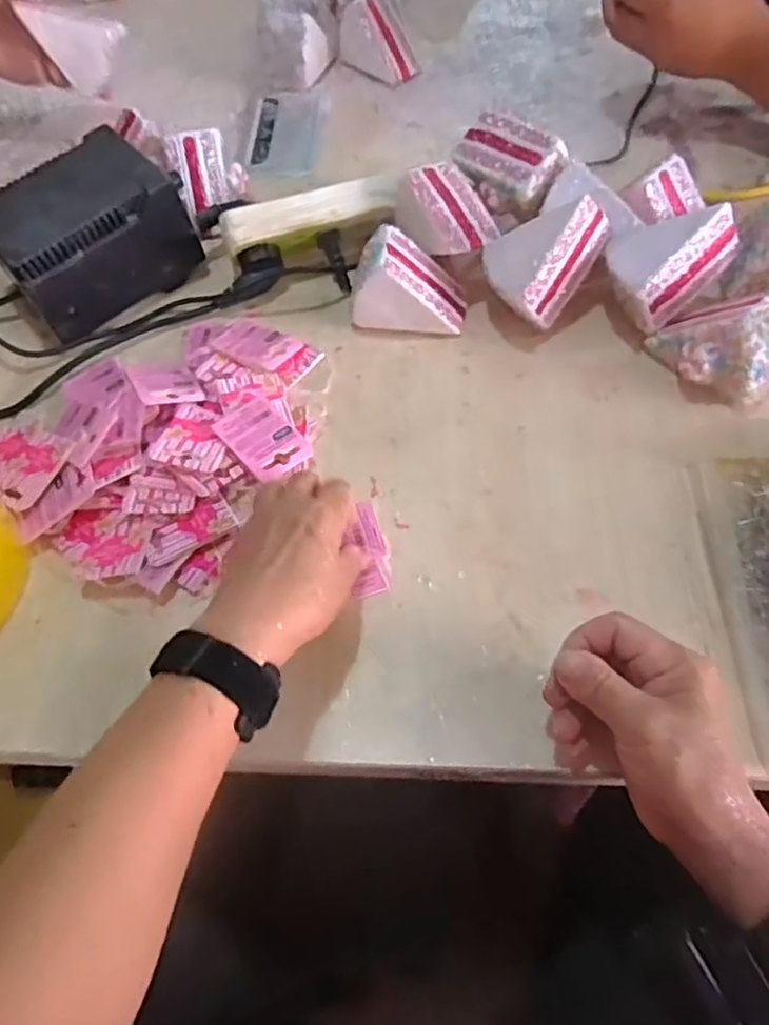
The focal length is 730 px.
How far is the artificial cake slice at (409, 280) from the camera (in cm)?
55.5
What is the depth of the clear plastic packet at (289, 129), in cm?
71.6
